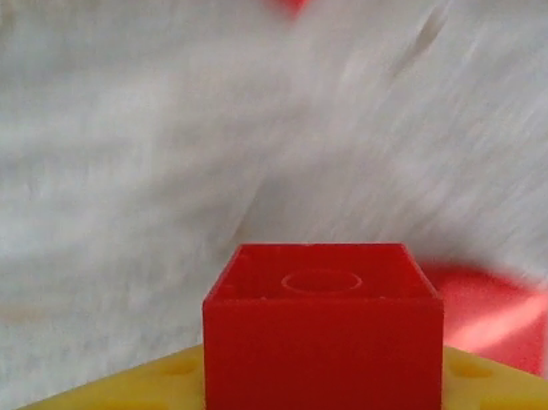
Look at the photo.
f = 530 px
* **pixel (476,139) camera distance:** 6 in
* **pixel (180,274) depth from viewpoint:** 6 in
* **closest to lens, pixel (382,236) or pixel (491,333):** pixel (491,333)
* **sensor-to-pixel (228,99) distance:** 6 in
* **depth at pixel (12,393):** 6 in
